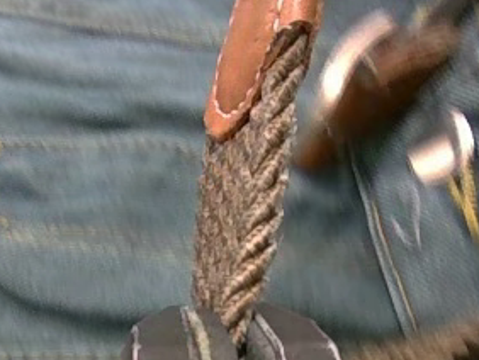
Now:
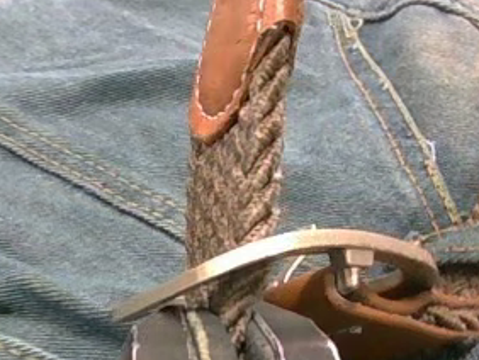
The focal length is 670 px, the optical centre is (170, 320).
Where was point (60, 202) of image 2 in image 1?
[142, 53]
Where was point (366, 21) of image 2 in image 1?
out of view
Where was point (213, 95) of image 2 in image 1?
moved
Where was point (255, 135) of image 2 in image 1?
moved
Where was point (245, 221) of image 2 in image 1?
on the gripper
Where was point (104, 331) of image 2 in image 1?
hidden
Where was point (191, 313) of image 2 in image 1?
on the gripper
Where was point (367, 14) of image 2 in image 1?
out of view
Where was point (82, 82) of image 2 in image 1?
out of view
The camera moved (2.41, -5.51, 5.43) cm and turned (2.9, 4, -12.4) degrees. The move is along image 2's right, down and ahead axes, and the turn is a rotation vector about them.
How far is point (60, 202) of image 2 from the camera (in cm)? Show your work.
Same point in image 1: (142, 53)
Lens distortion: small
Without the rotation = (142, 53) rotated by (-2.9, -4, 12.4) degrees = (150, 86)
Parallax in y = 86 - 202 = -116 px
Pixels from centre = 86 - 320 = -234 px
Depth = (focal length * move down - pixels from centre * move ahead) / parallax = (670 * (-5.51) - (-234) * 5.43) / (-116) = (-3691.7 - (-1270.62)) / (-116) = -2421.08 / (-116) = 20.9 cm
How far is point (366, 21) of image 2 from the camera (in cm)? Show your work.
Same point in image 1: out of view, so can't triangulate
Estimated depth: about 26.0 cm
